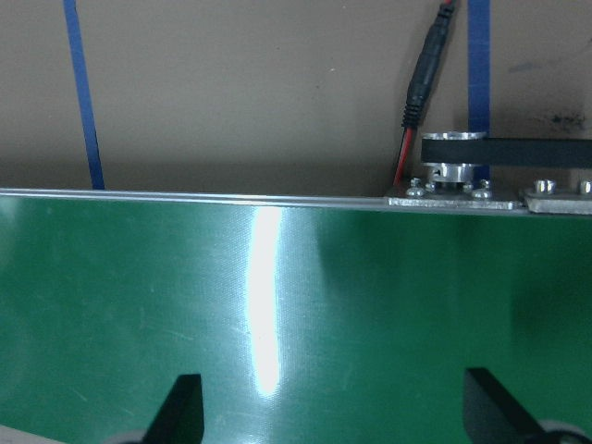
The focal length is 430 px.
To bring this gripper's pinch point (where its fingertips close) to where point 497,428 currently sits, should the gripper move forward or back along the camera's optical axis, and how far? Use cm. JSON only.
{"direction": "back", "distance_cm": 3.9}

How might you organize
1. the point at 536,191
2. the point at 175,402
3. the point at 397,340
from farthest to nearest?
the point at 397,340
the point at 536,191
the point at 175,402

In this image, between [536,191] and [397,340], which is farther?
[397,340]

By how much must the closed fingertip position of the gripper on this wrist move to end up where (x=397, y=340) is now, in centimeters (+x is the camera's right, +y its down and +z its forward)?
(3.0, -0.9, 2.1)

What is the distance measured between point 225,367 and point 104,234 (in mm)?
90

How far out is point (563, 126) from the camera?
0.665 ft

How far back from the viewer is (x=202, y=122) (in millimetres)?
258

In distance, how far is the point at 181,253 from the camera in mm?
204

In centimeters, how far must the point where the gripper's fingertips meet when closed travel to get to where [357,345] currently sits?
3.0

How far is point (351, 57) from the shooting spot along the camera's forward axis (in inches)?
8.86

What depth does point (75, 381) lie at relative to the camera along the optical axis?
24.2 centimetres

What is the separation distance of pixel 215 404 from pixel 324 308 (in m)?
0.08

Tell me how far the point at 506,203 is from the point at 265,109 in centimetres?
14.3

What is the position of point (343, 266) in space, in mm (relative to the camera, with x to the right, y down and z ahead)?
(18, 20, 181)

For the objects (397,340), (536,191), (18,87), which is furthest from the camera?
(18,87)

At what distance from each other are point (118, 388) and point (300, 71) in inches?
7.90

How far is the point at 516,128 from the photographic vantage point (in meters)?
0.21

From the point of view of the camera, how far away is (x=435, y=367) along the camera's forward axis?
0.18m

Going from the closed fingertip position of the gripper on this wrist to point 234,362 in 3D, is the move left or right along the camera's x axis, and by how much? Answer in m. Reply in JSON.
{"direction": "left", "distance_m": 0.043}

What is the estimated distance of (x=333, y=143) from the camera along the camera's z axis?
0.24 meters

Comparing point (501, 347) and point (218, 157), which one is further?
point (218, 157)

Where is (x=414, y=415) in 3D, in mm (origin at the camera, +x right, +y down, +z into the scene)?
(49, 85, 185)

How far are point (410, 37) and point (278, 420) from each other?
200 millimetres

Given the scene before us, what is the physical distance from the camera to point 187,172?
0.879 feet

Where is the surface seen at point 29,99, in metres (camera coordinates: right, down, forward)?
(-0.188, -0.083, 0.294)

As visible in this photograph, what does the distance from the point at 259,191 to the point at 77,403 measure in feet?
0.53

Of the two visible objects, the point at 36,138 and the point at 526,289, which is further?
the point at 36,138
